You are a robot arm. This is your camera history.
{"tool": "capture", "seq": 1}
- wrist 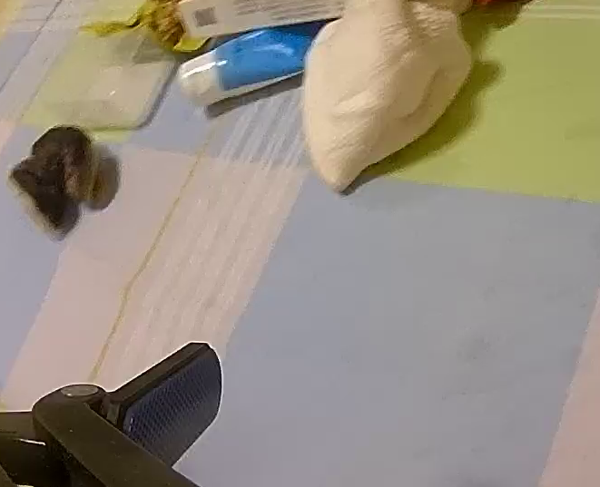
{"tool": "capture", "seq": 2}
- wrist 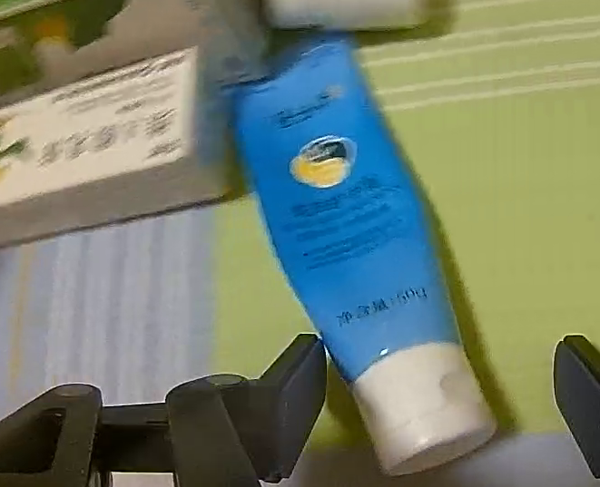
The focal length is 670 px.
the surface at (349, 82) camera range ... 20.2 cm.
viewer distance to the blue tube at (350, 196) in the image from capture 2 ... 18.1 cm.
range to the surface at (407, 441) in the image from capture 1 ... 24.2 cm.
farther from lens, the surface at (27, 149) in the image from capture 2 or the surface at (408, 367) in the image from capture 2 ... The surface at (27, 149) in the image from capture 2.
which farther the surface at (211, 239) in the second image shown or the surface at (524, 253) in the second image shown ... The surface at (211, 239) in the second image shown.
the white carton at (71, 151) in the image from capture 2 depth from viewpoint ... 20.0 cm.
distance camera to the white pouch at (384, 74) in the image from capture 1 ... 27.1 cm.
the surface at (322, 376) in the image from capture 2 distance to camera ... 14.8 cm.
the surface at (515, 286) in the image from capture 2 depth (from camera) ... 17.9 cm.
